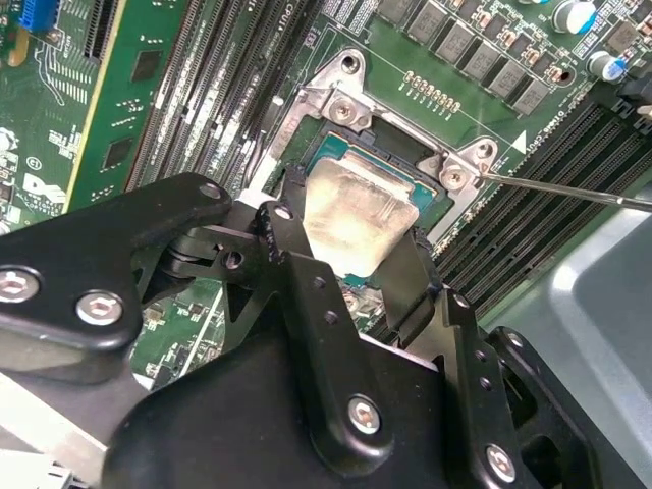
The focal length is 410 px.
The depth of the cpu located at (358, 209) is 14 cm.
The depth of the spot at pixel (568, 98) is 13 cm.
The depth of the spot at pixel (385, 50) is 12 cm.
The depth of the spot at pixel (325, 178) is 14 cm.
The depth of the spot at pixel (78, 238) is 7 cm.
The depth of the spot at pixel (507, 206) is 15 cm.
